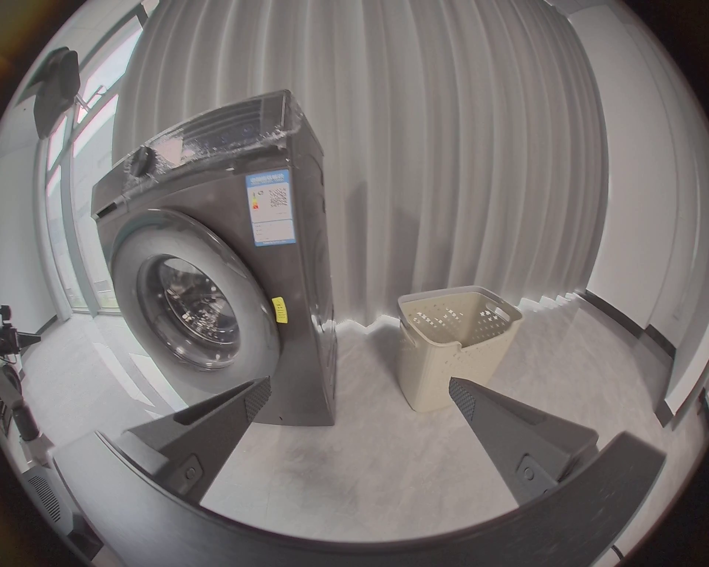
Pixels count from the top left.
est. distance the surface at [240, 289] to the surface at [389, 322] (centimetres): 85.5
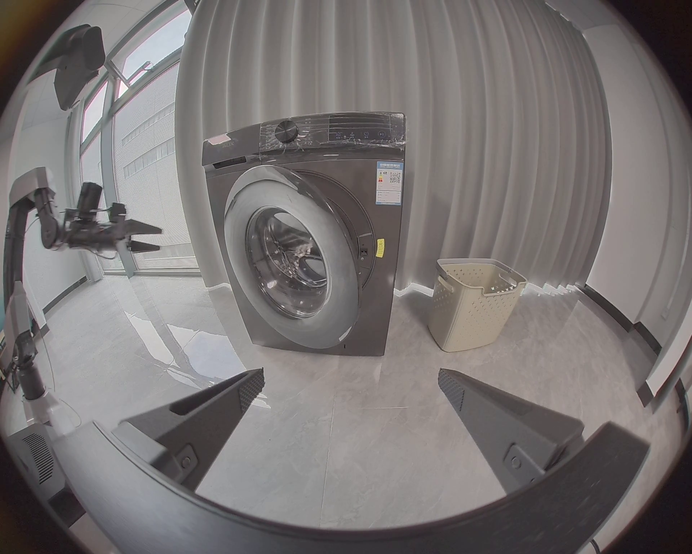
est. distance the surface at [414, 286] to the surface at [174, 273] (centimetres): 219.4
